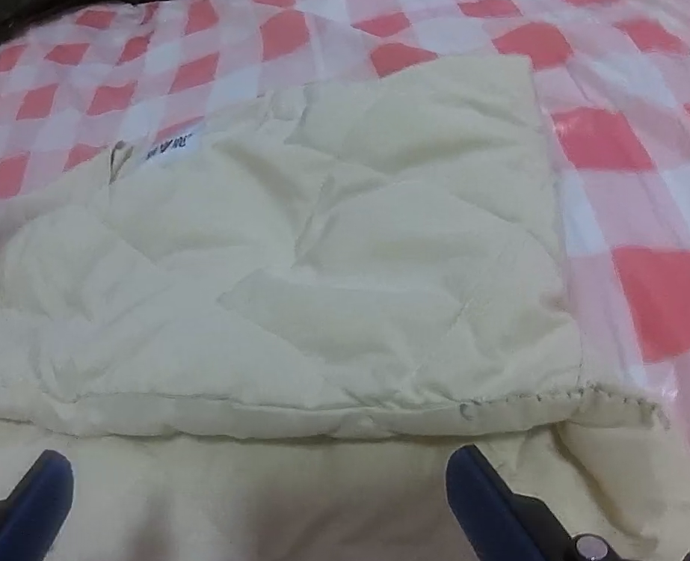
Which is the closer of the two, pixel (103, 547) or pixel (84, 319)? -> pixel (103, 547)
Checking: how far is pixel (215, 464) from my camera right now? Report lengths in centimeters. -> 17.1
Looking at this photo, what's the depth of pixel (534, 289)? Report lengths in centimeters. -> 16.3
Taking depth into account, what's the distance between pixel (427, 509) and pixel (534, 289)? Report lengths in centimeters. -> 8.8
